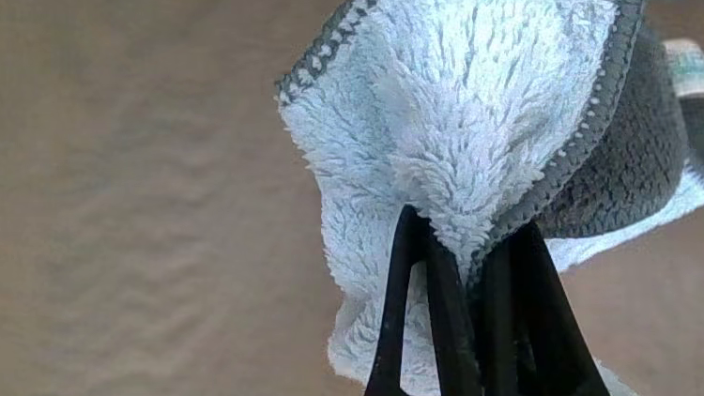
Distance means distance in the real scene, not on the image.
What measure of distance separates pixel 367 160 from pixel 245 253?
0.443 ft

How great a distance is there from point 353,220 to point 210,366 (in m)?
0.137

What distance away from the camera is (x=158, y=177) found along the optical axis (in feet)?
0.813

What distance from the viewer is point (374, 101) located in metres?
0.111

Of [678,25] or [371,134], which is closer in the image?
[371,134]

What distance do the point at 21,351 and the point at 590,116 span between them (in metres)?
0.232

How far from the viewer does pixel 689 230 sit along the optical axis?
0.234 metres

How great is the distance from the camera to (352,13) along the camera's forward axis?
104mm

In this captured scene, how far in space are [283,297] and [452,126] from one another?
0.520 feet

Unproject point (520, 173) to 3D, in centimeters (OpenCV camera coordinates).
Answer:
(2.8, -0.4, 10.1)

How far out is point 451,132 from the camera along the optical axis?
98 millimetres

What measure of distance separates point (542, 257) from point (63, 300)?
0.208 meters

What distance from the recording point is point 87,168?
0.249 m

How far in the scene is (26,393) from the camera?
0.800 ft

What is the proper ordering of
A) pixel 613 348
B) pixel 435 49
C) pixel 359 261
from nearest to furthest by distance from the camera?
pixel 435 49 < pixel 359 261 < pixel 613 348

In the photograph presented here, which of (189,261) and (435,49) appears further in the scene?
(189,261)

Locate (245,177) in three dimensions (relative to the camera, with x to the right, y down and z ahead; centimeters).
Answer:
(-4.1, -0.7, 24.6)

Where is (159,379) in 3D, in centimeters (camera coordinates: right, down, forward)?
(-7.5, 7.1, 24.2)

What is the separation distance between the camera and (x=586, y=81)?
0.103m

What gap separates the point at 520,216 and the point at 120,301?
190 mm

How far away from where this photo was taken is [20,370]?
9.63 inches

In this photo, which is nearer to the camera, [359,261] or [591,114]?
[591,114]

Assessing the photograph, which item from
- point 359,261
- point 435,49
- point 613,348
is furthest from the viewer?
point 613,348
